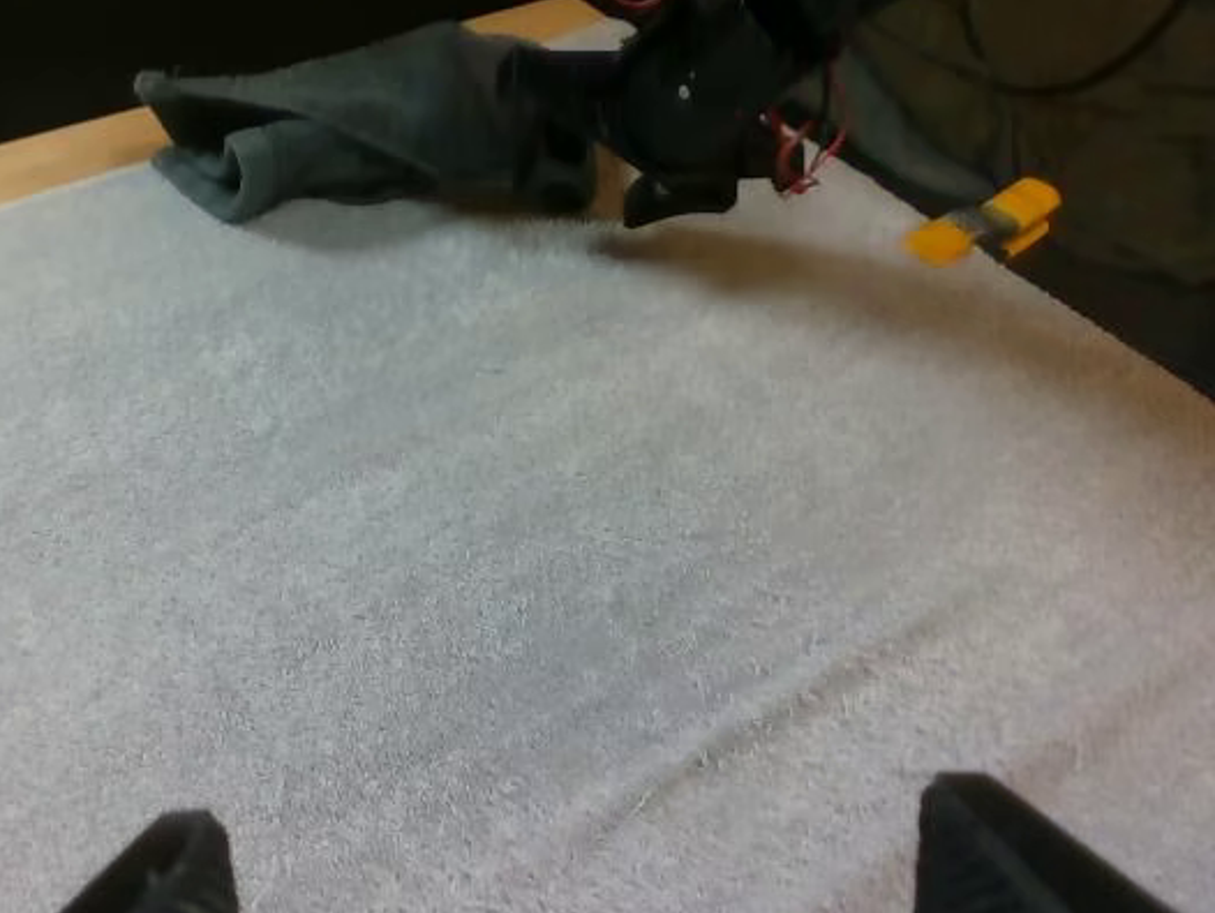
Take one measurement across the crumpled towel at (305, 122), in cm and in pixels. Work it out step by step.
Actual span ≈ 17.9 cm
Endpoints: (166, 127), (547, 116)
Apparent span = sqrt((547 - 166)^2 + (127 - 116)^2) = 381 px
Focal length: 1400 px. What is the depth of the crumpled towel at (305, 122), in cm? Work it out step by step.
Distance = focal length * actual span / apparent span = 1400 * 17.9 / 381 = 65.8 cm
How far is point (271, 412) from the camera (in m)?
0.576
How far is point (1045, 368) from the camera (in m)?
0.665
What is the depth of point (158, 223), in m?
0.647
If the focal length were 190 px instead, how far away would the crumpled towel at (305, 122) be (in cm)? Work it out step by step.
Distance = focal length * actual span / apparent span = 190 * 17.9 / 381 = 8.9 cm
